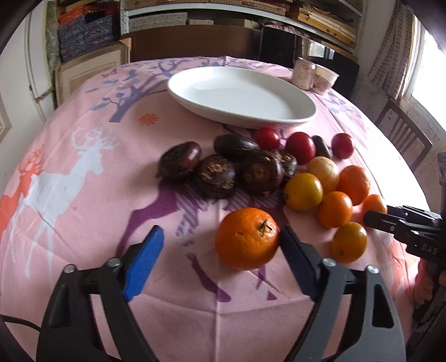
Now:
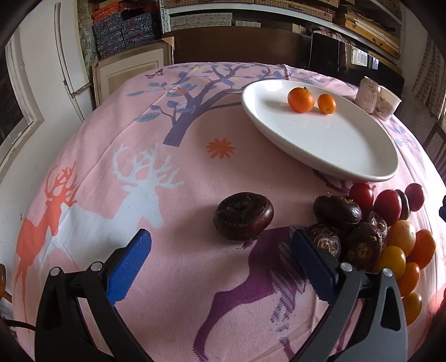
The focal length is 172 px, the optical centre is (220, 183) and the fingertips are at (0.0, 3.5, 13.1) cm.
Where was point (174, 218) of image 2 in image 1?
[110, 166]
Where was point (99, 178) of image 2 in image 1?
[61, 150]
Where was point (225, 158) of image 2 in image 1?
[150, 124]
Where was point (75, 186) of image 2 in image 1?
[42, 161]
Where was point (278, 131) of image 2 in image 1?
[191, 99]
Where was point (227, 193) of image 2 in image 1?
[148, 146]
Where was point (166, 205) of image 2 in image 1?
[105, 159]
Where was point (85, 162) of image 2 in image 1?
[50, 142]
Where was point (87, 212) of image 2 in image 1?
[51, 174]
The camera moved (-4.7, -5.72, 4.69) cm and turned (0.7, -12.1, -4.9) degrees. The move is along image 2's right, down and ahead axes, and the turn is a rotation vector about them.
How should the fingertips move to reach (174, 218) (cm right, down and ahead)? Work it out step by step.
Match in image 1: (110, 166)
Lens distortion: too large to triangulate
Depth: about 14.3 cm
Right of the camera: about -4.0 cm
Down from the camera: about 3.1 cm
Offset = (right, down, depth) - fingertips = (-4.0, 3.1, 14.3) - (0.0, 3.5, 13.1) = (-4.0, -0.4, 1.2) cm
Between the fingers? maybe
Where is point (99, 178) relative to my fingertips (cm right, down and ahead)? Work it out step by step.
Match in image 1: (61, 150)
Lens distortion: too large to triangulate
Depth: about 16.3 cm
Right of the camera: about -14.1 cm
Down from the camera: about -0.5 cm
Offset = (right, down, depth) - fingertips = (-14.1, -0.5, 16.3) - (0.0, 3.5, 13.1) = (-14.1, -4.0, 3.2) cm
Between the fingers? no
